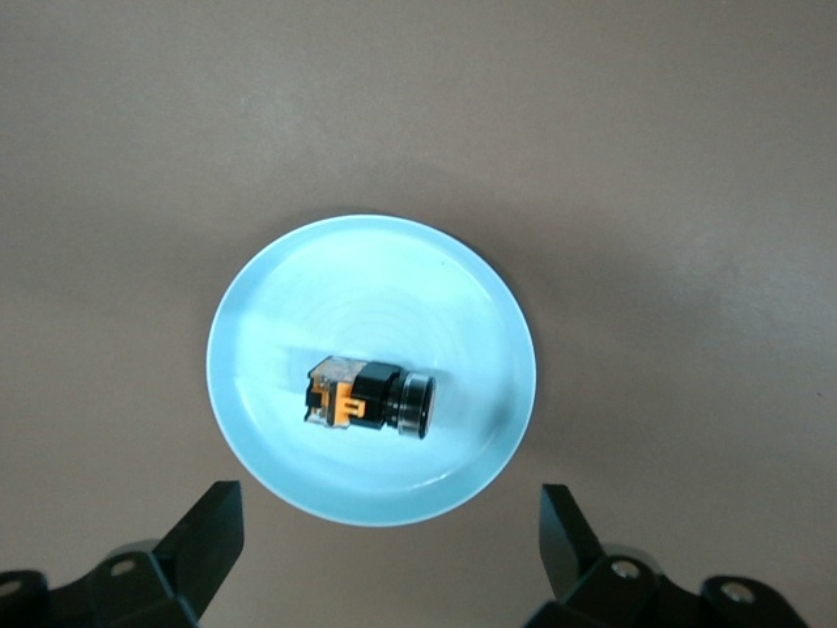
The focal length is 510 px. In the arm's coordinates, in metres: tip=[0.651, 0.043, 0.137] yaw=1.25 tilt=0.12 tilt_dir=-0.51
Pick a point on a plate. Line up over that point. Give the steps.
Plate: at (458, 301)
Where the gripper would land: (407, 397)
Gap right in the picture: about 0.028 m
Gap up in the picture: about 0.046 m
Picture right, in the arm's axes = (cos(yaw), sin(yaw)) = (cos(1.25), sin(1.25)) = (0.315, 0.949)
Picture up, in the arm's axes = (-sin(yaw), cos(yaw)) = (-0.949, 0.315)
Move = gap right * picture right + gap up * picture up = 0.028 * (0.315, 0.949) + 0.046 * (-0.949, 0.315) = (-0.035, 0.041) m
Goal = tip + move = (0.651, 0.043) + (-0.035, 0.041) = (0.616, 0.084) m
Distance to move = sqrt((-0.035)^2 + 0.041^2) = 0.054 m
Lined up already (within 0.02 m)? 0.054 >= 0.02, so no
